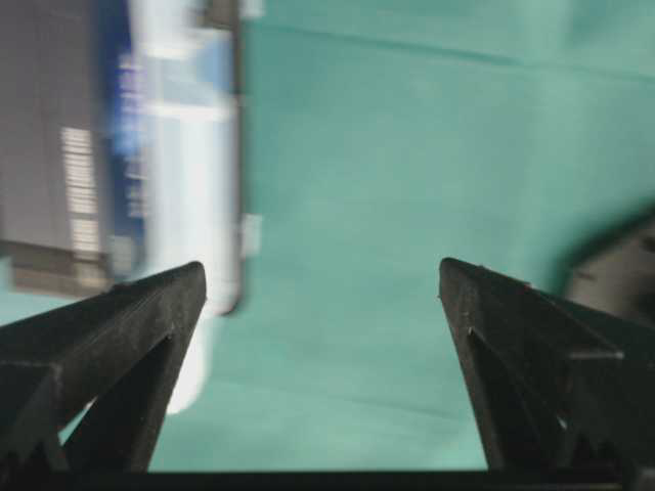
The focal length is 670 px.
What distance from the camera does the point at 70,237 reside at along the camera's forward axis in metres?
0.310

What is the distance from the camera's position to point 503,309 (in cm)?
11.7

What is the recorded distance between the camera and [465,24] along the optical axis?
0.368 m

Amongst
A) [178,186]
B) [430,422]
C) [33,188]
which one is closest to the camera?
[178,186]

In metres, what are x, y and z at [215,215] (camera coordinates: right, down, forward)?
(-0.037, -0.015, 0.269)

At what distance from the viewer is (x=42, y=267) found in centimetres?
31.8

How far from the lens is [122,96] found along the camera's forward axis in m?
0.296

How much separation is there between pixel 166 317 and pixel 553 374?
0.077 m

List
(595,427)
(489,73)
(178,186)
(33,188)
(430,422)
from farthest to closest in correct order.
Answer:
(430,422), (489,73), (33,188), (178,186), (595,427)

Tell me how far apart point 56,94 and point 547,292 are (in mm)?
309

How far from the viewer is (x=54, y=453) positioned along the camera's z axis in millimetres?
95

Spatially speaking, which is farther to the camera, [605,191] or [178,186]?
[605,191]

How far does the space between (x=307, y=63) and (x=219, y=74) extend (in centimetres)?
12.6

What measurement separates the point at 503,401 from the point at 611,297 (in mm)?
305

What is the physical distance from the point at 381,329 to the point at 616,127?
0.630 feet

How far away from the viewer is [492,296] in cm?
12.2

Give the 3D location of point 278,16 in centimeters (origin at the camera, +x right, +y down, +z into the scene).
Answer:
(-1.6, -13.4, 37.8)

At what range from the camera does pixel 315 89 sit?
0.391m

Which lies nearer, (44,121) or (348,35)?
(44,121)

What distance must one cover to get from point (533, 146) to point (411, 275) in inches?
4.32

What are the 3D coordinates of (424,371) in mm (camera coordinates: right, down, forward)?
(81, 83, 456)

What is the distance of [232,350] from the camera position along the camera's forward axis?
461 millimetres

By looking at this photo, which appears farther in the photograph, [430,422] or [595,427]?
[430,422]
